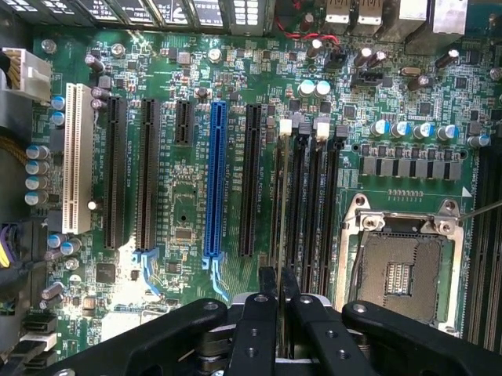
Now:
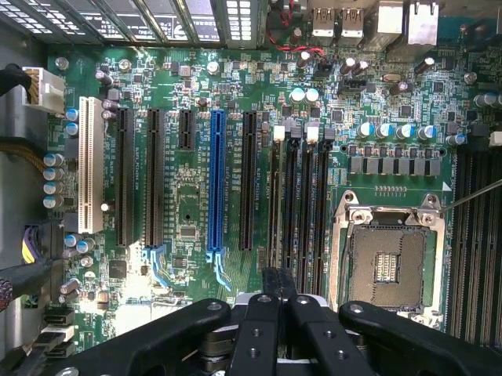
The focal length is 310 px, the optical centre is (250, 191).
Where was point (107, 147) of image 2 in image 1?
[97, 140]
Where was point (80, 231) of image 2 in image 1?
[64, 231]
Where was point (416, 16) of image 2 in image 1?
[443, 0]
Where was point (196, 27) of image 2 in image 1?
[197, 10]
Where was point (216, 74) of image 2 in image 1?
[218, 62]
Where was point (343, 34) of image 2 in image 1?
[360, 20]
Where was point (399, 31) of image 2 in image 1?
[423, 18]
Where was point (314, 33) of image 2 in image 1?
[328, 19]
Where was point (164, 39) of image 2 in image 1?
[162, 22]
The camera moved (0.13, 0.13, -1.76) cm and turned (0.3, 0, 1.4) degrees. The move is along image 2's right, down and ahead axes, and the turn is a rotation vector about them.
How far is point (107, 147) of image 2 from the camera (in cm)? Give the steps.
Match in image 1: (97, 140)
Lens distortion: small
With the camera's turn undone = (97, 140) rotated by (-0.3, 0, -1.4) degrees = (96, 145)
Disparity in x = 96 - 107 = -11 px
Pixels from centre = 96 - 250 = -154 px
Depth = (focal length * move right - pixels from centre * move ahead) / disparity = (310 * 0.13 - (-154) * (-1.76)) / (-11) = (40.3 - 271.04) / (-11) = -230.74 / (-11) = 21.0 cm
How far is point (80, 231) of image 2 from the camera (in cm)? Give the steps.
Match in image 1: (64, 231)
Lens distortion: small
With the camera's turn undone = (64, 231) rotated by (-0.3, 0, -1.4) degrees = (65, 237)
Disparity in x = 65 - 80 = -15 px
Pixels from centre = 65 - 250 = -185 px
Depth = (focal length * move right - pixels from centre * move ahead) / disparity = (310 * 0.13 - (-185) * (-1.76)) / (-15) = (40.3 - 325.6) / (-15) = -285.3 / (-15) = 19.0 cm
